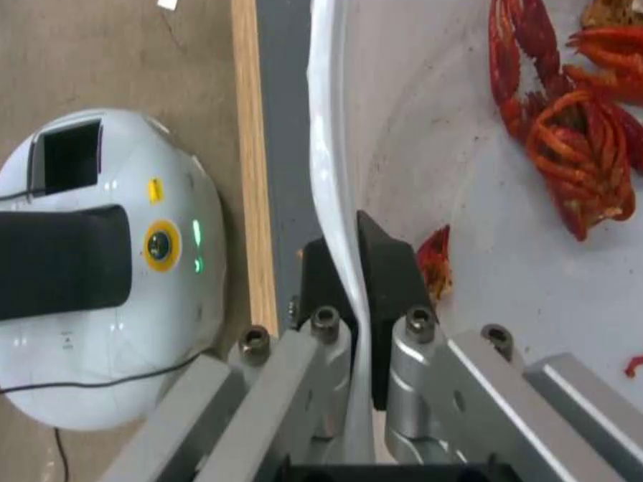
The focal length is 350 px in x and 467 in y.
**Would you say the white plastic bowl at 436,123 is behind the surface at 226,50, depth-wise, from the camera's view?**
no

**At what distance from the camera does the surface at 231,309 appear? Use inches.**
Looks like 38.9 in.

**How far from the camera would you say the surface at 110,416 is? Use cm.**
77.5 cm or so.

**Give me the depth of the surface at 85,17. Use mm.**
Somewhere near 1096 mm.

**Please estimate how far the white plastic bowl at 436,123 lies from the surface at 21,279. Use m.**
They're about 0.767 m apart.

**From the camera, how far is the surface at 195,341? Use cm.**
Approximately 80.9 cm.

